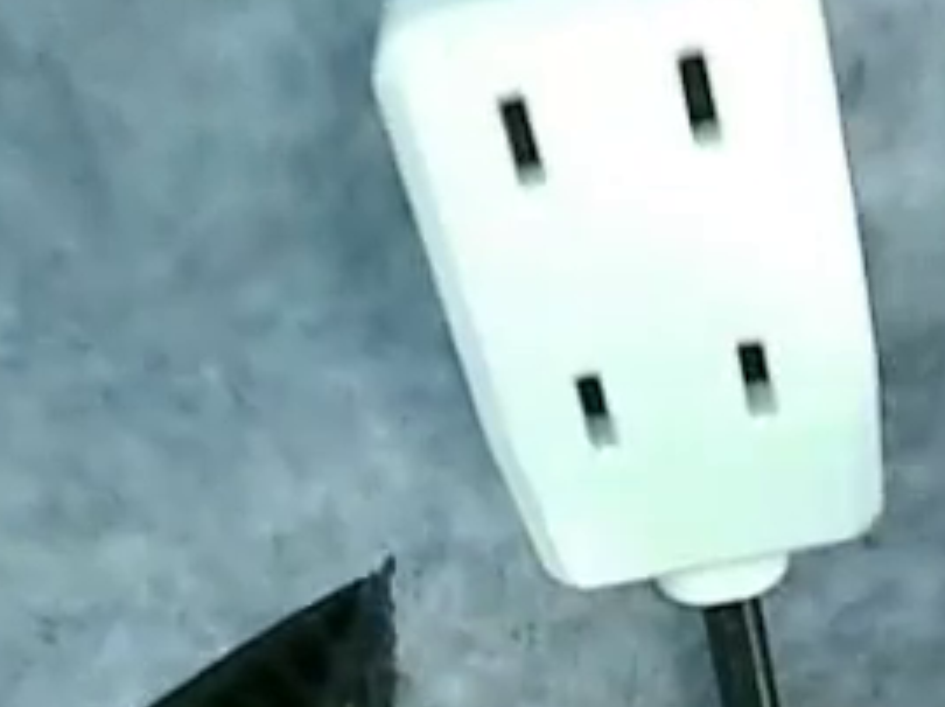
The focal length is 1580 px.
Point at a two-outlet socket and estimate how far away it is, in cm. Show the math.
Location: (638, 236)
Opposite edges: (444, 306), (851, 203)
Apparent span = √((851 - 444)² + (306 - 203)²) = 420 px
Physical span ≈ 2.6 cm
Depth = focal length · physical span / apparent span = 1580 · 2.6 / 420 = 9.8 cm
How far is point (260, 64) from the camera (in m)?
0.120
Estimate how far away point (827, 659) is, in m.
0.145
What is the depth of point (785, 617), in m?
0.143
